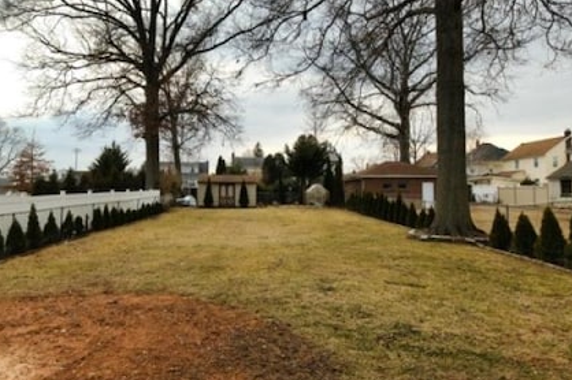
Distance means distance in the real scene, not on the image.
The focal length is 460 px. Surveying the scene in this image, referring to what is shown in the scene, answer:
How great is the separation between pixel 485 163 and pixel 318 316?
6043 centimetres

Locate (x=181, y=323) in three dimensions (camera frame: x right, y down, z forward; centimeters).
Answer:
(-99, 126, 431)

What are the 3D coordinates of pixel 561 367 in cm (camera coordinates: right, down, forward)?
(201, 130, 353)

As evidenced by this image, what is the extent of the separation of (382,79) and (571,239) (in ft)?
65.0

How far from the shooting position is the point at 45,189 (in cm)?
2370

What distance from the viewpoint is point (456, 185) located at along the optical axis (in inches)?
449

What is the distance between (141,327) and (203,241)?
6820mm

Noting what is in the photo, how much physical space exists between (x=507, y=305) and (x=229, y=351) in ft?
11.2

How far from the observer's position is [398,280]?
6534 mm

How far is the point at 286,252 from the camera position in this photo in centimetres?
903

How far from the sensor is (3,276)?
21.8ft

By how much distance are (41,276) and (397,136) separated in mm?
26852

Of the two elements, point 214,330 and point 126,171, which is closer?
point 214,330

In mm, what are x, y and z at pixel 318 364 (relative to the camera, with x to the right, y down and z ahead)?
(227, 1268, 3389)

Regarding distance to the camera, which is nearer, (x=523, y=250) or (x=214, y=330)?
(x=214, y=330)

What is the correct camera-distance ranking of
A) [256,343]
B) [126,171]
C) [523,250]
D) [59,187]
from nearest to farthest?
1. [256,343]
2. [523,250]
3. [59,187]
4. [126,171]

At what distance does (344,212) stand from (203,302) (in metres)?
20.5

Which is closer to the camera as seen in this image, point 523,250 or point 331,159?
point 523,250

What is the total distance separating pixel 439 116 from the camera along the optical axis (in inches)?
457

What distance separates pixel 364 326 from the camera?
4.36 metres

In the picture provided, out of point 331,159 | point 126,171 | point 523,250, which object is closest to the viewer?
point 523,250

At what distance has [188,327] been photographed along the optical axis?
4.19 meters

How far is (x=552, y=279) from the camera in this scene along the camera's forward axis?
6.96 m
